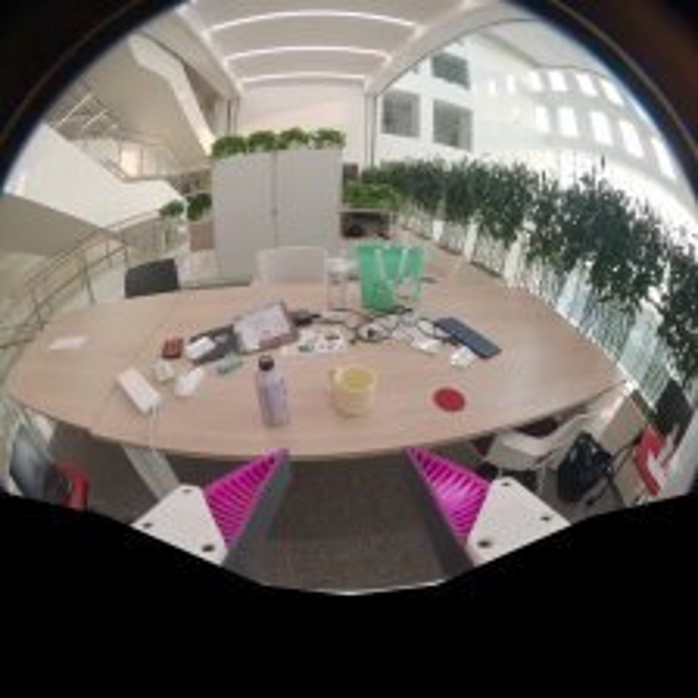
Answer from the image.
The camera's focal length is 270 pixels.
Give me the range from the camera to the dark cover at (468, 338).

Roughly 37.9 inches from the viewpoint.

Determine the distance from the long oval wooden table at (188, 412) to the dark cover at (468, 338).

That's roughly 37.8 inches.

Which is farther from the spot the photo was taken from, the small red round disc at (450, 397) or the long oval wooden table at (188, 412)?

The small red round disc is further away.

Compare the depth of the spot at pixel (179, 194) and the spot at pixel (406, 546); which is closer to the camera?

That's the spot at pixel (406, 546).

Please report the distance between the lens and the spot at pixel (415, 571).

33.7 inches or so.

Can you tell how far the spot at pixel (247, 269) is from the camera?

Maybe 128.5 inches.

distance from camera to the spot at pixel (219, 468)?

49.7 inches from the camera.

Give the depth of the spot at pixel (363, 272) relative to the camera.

Roughly 42.3 inches from the viewpoint.

